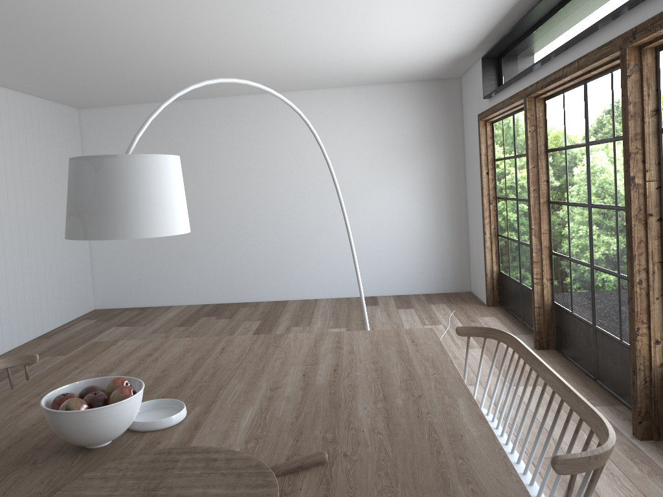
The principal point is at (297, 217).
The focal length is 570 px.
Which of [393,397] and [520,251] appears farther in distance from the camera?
[520,251]

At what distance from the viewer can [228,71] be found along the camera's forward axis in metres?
6.22

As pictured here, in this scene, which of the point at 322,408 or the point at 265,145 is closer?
the point at 322,408

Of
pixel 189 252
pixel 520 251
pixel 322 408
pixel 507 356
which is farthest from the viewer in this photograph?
pixel 189 252

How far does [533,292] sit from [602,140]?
5.43ft

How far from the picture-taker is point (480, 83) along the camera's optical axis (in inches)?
255

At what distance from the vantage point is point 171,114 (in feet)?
25.9

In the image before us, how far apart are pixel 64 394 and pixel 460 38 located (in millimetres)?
4819

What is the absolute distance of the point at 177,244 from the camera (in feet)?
26.2

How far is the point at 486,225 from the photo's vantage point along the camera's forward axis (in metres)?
6.66

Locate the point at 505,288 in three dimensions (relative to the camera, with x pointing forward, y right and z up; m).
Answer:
(6.46, 2.34, -0.80)

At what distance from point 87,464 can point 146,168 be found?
95 cm

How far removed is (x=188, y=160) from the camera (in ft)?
25.9

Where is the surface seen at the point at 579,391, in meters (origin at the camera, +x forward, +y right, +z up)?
(3.96, 1.95, -1.20)

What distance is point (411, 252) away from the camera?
303 inches

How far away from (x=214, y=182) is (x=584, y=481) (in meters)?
6.68

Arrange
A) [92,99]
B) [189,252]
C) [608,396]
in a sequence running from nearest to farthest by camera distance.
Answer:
1. [608,396]
2. [92,99]
3. [189,252]

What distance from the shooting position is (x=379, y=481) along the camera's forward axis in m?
1.49

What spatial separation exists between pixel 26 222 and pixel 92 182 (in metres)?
5.22

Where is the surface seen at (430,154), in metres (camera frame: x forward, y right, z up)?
(7.61, 1.76, 0.84)

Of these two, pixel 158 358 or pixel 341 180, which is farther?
pixel 341 180

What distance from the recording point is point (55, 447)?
71.8 inches

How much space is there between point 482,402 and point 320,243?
523cm
